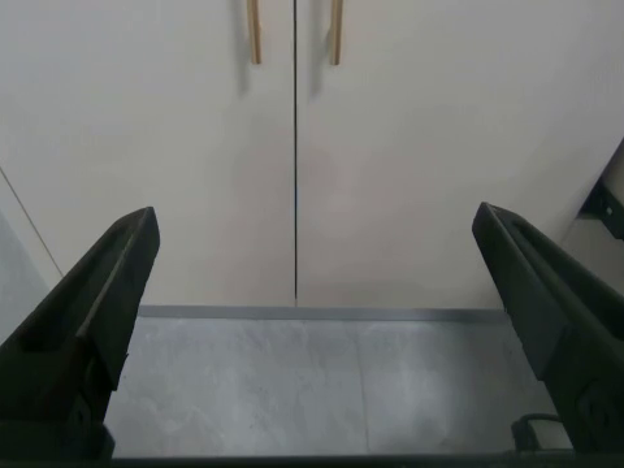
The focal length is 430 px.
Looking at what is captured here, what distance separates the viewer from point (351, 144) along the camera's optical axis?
1.798 ft

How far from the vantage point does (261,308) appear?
0.848 metres

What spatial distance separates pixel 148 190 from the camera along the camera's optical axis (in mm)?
582

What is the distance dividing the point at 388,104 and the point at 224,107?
0.196 metres

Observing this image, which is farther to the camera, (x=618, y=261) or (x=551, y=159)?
(x=618, y=261)

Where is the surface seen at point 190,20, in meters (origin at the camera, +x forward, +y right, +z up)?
(0.438, -0.128, 0.225)

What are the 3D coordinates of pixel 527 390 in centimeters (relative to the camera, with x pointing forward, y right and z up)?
(78.1, 38.9, -28.5)

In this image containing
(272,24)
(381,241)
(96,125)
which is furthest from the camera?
(381,241)

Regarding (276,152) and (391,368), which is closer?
(276,152)

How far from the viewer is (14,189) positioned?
22.47 inches

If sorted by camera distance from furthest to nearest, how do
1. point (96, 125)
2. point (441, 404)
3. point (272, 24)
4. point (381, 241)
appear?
point (441, 404) > point (381, 241) > point (96, 125) > point (272, 24)

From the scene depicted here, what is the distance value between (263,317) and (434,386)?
354mm

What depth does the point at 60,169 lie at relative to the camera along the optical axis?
553mm

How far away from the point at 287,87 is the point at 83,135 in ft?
0.878

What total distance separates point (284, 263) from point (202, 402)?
0.302 meters

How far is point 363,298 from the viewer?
2.491 feet

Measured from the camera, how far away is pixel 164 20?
43.7cm

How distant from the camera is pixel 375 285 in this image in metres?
0.738

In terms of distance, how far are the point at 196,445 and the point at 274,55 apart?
61.8 cm

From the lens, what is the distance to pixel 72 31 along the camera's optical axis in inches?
17.30

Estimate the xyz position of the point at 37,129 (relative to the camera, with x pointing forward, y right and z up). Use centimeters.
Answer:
(51.3, -34.9, 13.3)

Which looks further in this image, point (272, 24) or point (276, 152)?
point (276, 152)

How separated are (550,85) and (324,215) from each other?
1.052ft
